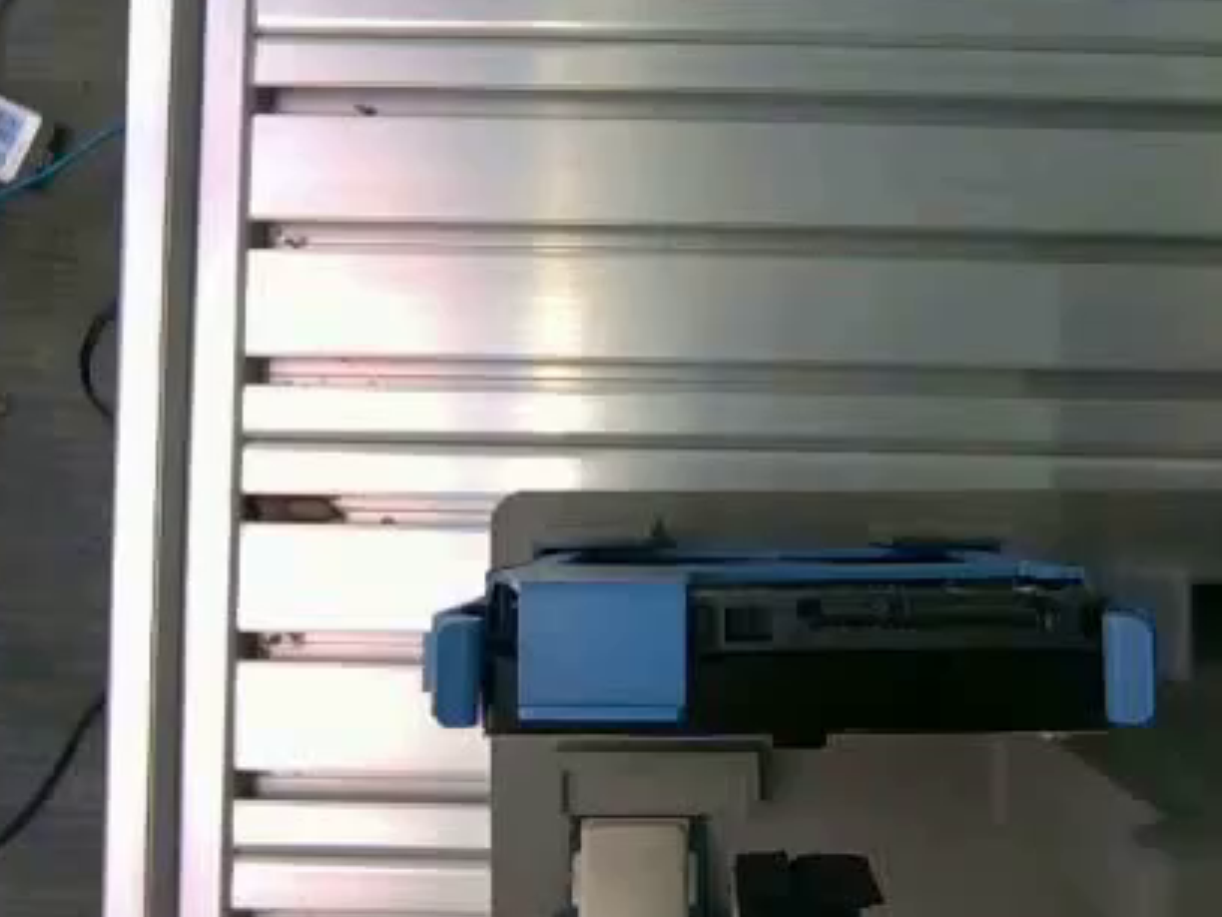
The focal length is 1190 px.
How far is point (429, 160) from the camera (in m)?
0.349
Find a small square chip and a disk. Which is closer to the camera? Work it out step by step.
Small square chip: pixel (630, 879), depth ≈ 32.3 cm
Disk: pixel (801, 636), depth ≈ 18.9 cm
Compare the depths: 18.9 < 32.3
Answer: disk
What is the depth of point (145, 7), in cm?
34.8
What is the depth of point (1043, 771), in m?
0.327
